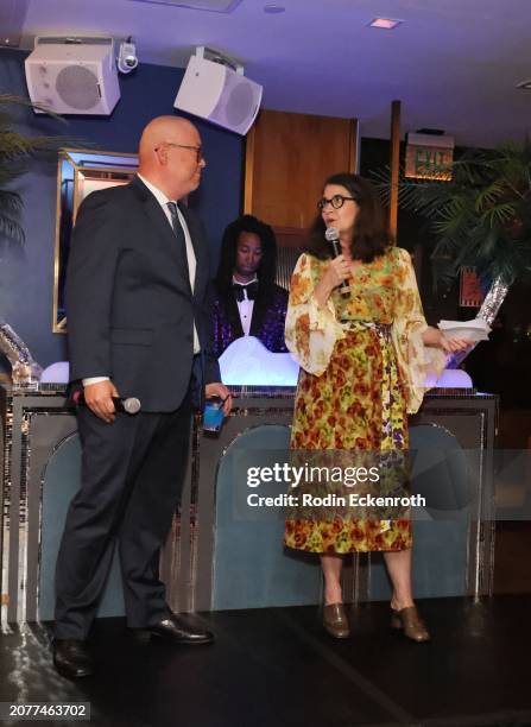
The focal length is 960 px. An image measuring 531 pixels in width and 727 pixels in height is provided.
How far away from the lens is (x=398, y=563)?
323 cm

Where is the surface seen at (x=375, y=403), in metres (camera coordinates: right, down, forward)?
(0.36, 0.13, 3.13)

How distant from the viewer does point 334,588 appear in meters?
3.22

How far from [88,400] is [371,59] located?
3.89 metres

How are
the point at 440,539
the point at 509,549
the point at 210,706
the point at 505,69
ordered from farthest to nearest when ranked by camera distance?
the point at 505,69 → the point at 509,549 → the point at 440,539 → the point at 210,706

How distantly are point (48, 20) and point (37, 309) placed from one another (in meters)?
1.72

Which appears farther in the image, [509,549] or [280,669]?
[509,549]

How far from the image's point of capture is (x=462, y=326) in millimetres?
3379

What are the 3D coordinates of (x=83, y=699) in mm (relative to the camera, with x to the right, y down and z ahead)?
(-484, 893, 2543)

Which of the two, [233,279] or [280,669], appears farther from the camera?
[233,279]

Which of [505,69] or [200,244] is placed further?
[505,69]

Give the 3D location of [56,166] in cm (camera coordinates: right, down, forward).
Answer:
(-130, -123, 596)

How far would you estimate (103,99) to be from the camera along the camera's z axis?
5637 mm

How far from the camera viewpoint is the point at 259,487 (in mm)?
3455

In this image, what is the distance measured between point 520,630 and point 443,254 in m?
1.68

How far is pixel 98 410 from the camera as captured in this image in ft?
8.79

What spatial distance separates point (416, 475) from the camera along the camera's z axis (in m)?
3.62

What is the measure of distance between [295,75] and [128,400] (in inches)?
164

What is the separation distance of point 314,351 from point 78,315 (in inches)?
31.4

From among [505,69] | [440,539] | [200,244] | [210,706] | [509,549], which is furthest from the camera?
[505,69]

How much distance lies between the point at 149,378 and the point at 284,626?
1072 mm

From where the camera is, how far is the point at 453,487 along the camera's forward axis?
12.2 ft

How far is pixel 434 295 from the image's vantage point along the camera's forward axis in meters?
8.62
